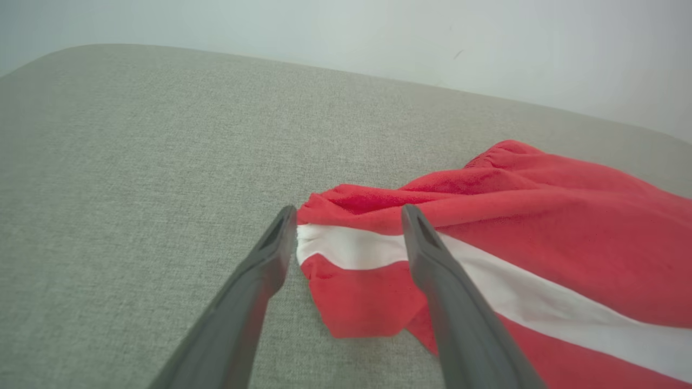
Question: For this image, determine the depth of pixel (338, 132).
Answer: Approximately 0.226 m.

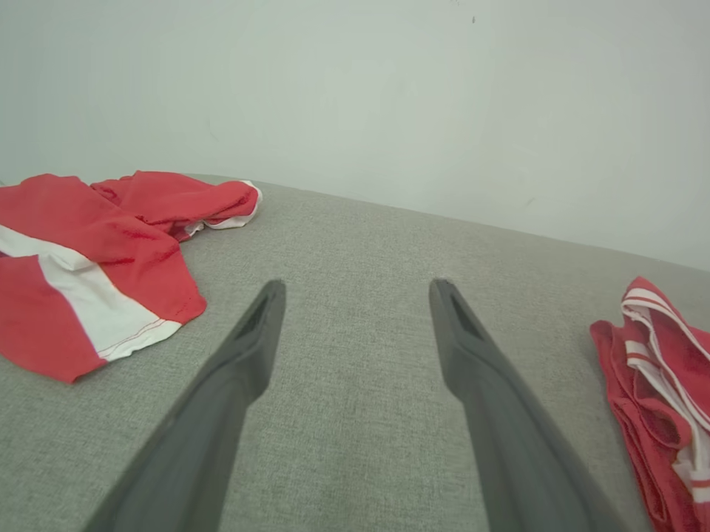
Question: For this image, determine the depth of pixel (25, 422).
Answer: Approximately 0.170 m.

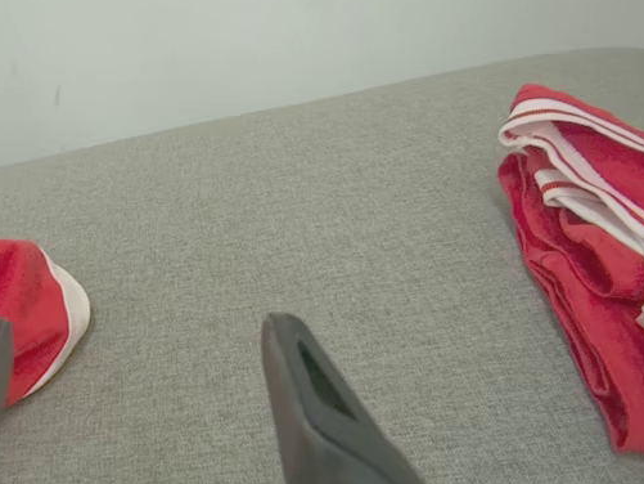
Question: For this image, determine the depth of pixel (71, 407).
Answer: Approximately 0.220 m.

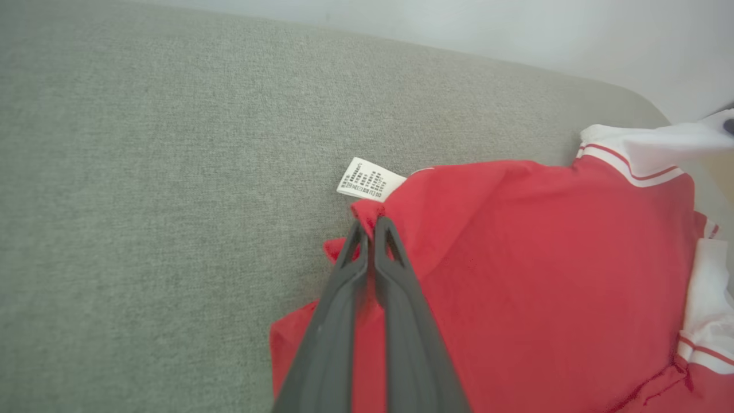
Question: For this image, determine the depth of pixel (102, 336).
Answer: Approximately 0.100 m.

